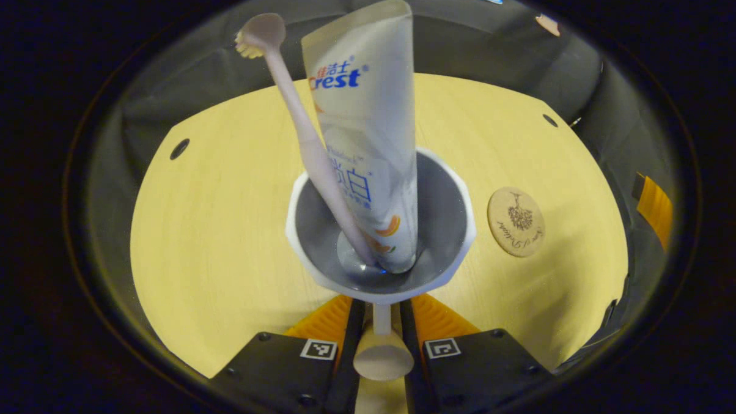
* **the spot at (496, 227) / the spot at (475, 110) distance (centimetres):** 25.2
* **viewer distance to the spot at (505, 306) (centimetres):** 14.5
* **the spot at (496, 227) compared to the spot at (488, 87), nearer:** spot at (496, 227)
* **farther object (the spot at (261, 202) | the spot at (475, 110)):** spot at (475, 110)
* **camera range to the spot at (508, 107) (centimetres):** 30.0
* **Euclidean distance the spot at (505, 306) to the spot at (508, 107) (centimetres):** 44.4
